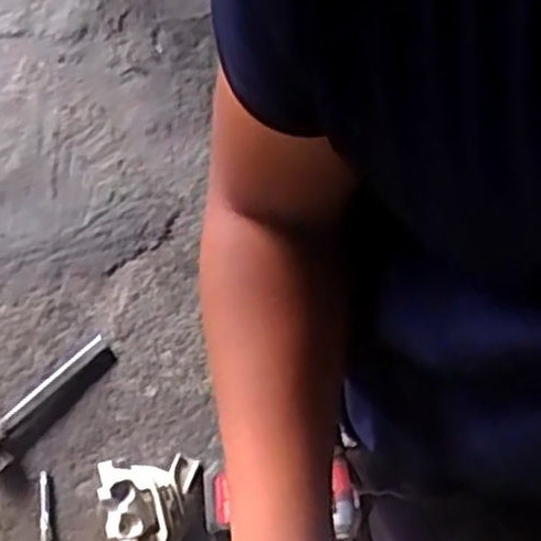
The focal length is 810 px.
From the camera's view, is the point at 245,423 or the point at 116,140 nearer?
the point at 245,423

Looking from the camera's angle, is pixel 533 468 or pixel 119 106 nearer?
pixel 533 468

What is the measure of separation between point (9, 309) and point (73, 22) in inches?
23.28

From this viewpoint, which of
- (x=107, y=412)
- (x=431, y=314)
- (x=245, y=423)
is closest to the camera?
(x=431, y=314)

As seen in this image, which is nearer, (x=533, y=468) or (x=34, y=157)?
(x=533, y=468)

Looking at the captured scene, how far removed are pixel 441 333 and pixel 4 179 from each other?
1267mm

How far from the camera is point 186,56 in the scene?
162.6 centimetres

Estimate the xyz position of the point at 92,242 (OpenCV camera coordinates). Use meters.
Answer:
(-0.333, -0.053, 1.507)

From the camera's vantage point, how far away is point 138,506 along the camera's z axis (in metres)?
1.288

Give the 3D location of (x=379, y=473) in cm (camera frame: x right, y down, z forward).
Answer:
(8.4, 15.7, 62.9)

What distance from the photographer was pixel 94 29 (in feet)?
5.318

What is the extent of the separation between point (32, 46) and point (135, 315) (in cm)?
58.1

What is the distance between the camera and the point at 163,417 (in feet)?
4.706

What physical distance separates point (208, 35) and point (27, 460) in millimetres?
898

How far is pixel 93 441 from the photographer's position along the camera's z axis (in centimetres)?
140.3

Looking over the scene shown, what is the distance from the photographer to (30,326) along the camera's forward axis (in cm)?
146.0

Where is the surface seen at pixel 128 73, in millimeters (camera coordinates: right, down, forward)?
(-280, -386, 1613)

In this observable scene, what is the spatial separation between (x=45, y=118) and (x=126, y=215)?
254 millimetres

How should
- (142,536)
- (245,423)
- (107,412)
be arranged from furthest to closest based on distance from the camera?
1. (107,412)
2. (142,536)
3. (245,423)

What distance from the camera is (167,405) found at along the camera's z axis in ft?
4.731

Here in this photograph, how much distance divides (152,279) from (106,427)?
0.934 feet

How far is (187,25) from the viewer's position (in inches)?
64.49

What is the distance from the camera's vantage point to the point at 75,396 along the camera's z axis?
1.421m
